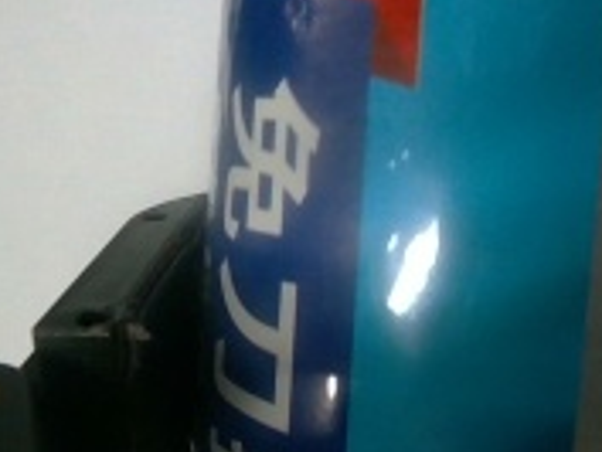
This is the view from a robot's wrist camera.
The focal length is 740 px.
- What distance is the surface at (107,158) from the camera at? In mm, please.
- ~218 mm
- camera to the roll at (447,229) distance pls
In mm, please.
- ~50 mm
- Say the depth of the surface at (35,205). In mm, please.
- ~237 mm
- How far is the surface at (86,378) from where the picture was taken? In mm, please.
- ~68 mm
- Which one is closer up, the surface at (328,338) or the surface at (212,59)?
- the surface at (328,338)
- Quick one: depth of the surface at (100,324)? In mm, please.
- ~68 mm
